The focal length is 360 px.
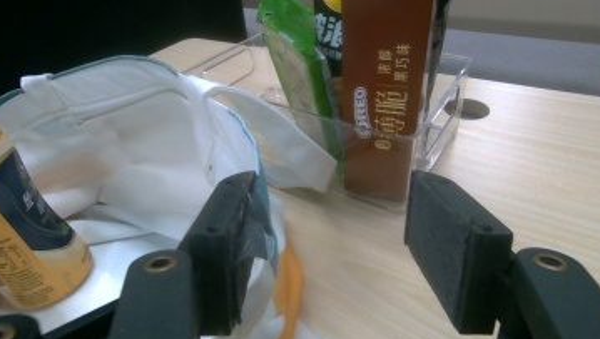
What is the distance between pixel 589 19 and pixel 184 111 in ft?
4.858

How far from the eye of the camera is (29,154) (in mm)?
305

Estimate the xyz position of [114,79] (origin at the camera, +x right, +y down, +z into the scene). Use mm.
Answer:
(-127, -62, 249)

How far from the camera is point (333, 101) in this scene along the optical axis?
0.286 meters

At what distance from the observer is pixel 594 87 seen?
161.3cm

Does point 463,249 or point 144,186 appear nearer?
point 463,249

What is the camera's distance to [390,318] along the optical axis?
23.2 centimetres

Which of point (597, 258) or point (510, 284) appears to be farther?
point (597, 258)

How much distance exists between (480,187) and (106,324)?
1.042ft

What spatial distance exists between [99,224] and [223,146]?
0.563 feet

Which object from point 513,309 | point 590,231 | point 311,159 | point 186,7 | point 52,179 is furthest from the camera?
point 186,7

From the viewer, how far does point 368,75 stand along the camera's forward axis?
0.797ft

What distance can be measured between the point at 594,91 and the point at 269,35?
6.092 feet

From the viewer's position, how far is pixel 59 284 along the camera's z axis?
0.829 feet

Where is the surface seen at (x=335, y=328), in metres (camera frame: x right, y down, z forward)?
(0.022, 0.102, 0.230)

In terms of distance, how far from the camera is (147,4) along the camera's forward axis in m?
1.384

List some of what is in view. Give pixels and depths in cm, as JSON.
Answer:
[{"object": "bottle", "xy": [5, 216], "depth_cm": 21.7}]

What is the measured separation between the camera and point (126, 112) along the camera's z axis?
282 mm
